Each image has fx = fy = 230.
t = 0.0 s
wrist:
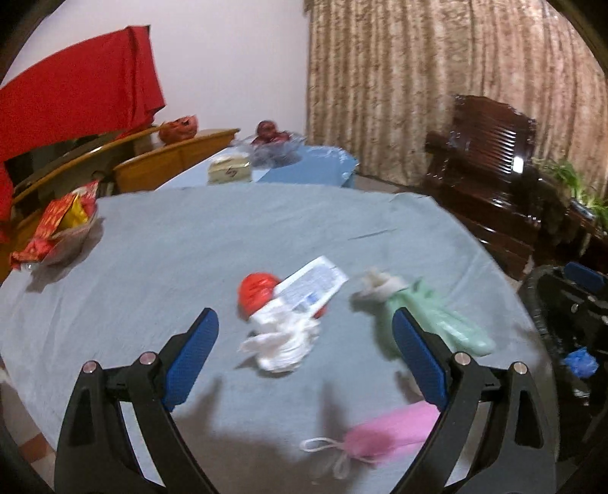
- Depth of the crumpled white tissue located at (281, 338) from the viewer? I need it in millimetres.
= 169
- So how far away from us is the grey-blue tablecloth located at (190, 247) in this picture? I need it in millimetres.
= 353
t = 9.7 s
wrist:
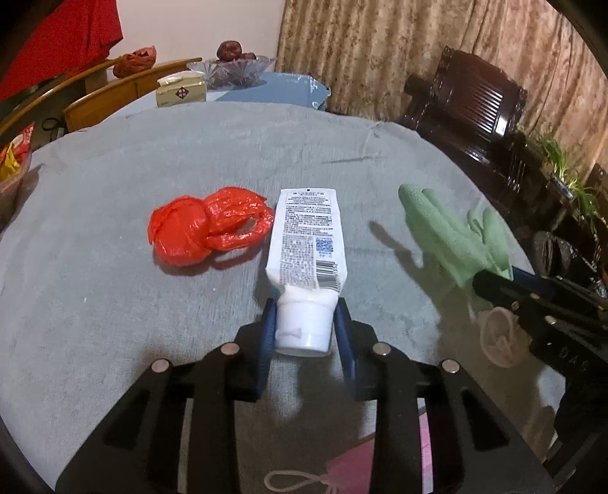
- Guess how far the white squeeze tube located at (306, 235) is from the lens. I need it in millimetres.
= 146
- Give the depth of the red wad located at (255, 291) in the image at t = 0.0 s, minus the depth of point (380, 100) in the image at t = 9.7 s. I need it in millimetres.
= -1462
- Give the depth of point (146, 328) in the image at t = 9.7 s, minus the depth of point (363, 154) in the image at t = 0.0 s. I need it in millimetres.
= -2046
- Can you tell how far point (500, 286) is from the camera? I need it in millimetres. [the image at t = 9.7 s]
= 107
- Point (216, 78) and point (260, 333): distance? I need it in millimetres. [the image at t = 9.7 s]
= 661
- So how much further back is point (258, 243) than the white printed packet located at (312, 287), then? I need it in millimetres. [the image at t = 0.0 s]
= 108
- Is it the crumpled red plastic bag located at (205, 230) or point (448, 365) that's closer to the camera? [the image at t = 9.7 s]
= point (448, 365)
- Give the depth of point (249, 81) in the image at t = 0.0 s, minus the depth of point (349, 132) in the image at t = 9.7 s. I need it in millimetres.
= 1258
